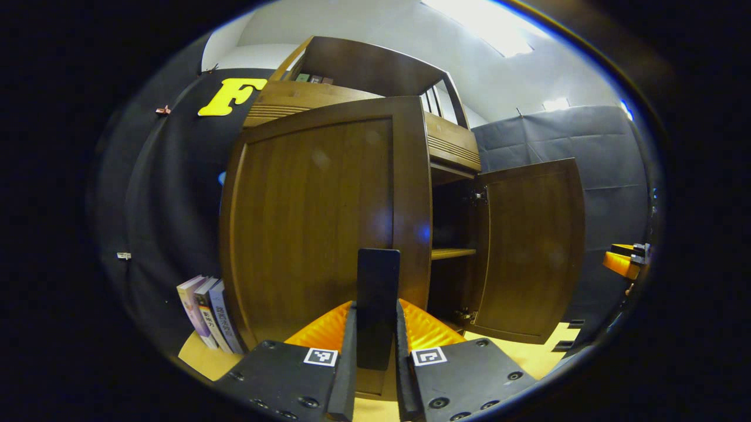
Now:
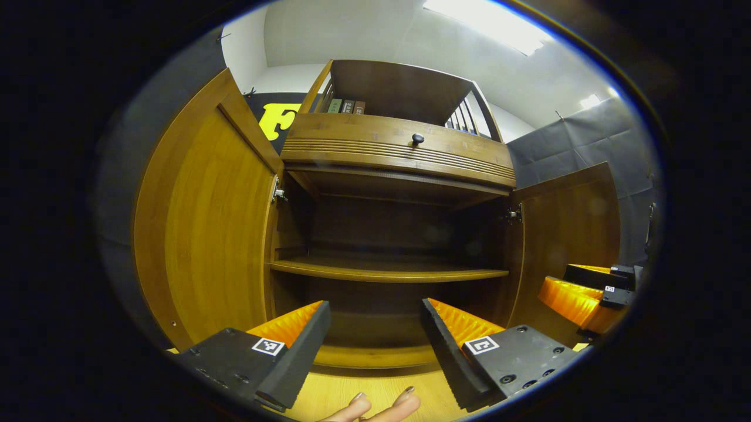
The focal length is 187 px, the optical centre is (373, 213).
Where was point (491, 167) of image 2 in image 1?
[460, 150]
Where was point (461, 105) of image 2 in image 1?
[428, 92]
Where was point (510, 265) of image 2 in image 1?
[477, 244]
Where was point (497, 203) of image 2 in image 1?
[461, 185]
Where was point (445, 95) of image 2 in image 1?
[414, 80]
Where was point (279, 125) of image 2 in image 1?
[234, 100]
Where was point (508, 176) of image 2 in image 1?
[475, 160]
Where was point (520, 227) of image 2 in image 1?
[486, 208]
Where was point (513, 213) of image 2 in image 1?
[478, 195]
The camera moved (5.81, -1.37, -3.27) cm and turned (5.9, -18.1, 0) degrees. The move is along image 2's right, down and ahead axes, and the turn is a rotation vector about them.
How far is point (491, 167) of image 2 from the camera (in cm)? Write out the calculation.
In image 1: (460, 150)
Lens distortion: too large to triangulate
Depth by eye ≈ 37.7 cm
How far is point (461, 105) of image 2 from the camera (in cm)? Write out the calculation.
In image 1: (428, 92)
Lens distortion: too large to triangulate
Depth by eye ≈ 67.3 cm
